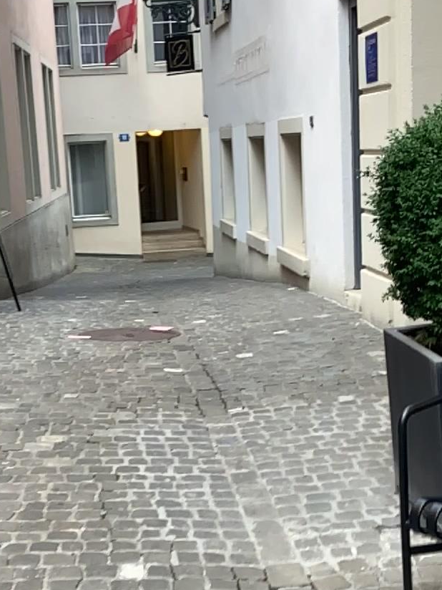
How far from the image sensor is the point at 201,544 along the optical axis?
3.79 metres

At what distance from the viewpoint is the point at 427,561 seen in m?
3.61

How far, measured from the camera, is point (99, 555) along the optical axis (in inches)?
145

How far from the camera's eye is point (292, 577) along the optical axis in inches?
140
